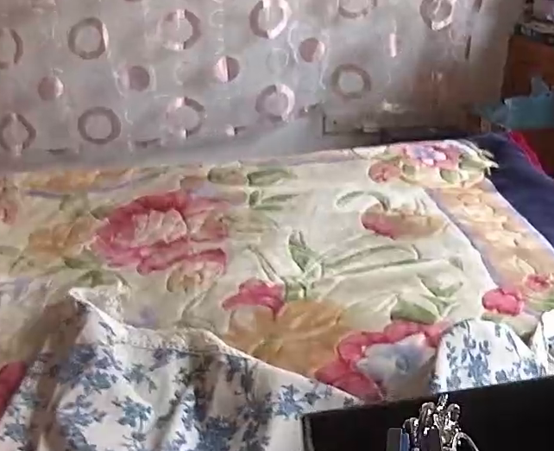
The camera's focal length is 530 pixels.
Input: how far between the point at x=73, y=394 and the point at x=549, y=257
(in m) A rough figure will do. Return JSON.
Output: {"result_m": 0.81}
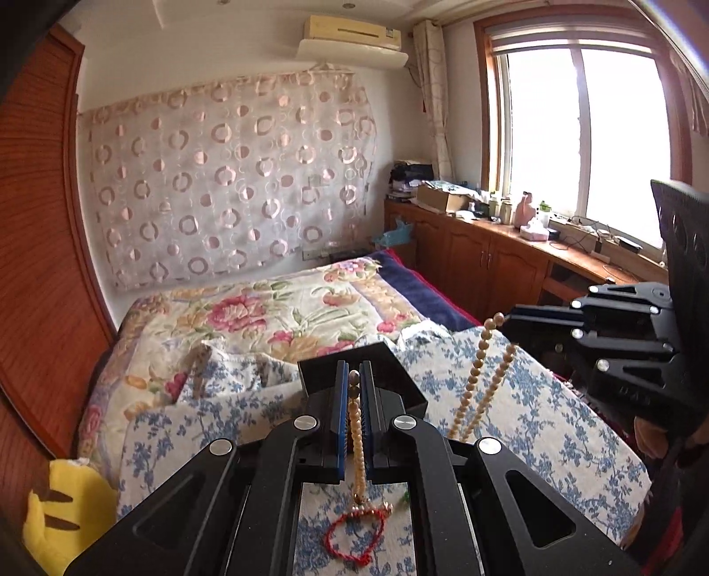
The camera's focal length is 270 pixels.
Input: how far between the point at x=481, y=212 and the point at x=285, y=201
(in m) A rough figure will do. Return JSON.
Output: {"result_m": 1.42}
